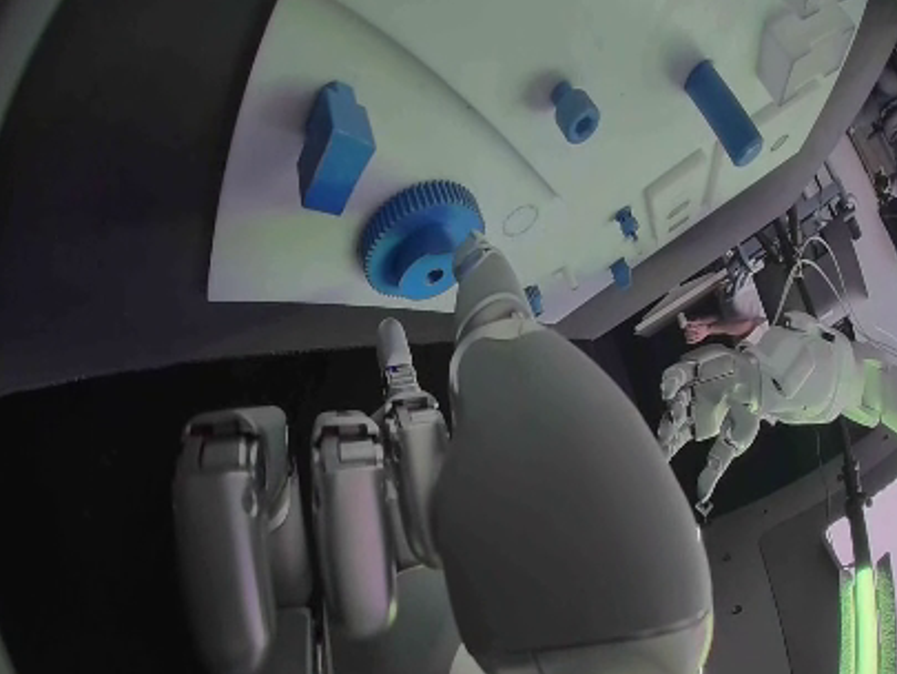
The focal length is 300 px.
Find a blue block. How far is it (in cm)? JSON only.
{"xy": [331, 147], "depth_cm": 5.9}
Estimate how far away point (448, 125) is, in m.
0.091
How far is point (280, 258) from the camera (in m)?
0.108
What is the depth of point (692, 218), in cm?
24.6
